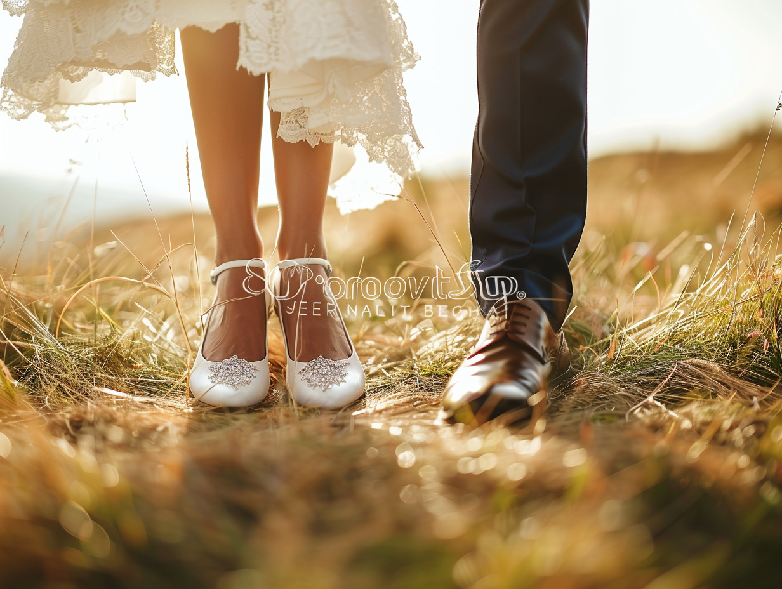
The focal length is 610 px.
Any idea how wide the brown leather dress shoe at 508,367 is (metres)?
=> 0.087 metres
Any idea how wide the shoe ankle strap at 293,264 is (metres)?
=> 0.010 metres
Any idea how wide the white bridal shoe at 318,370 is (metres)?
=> 0.072 metres
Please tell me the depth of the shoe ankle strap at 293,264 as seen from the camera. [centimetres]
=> 69.1 centimetres from the camera.
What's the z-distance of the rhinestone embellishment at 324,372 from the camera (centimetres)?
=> About 63.6 centimetres.
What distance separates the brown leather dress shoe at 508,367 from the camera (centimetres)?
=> I'd say 56.3 centimetres.
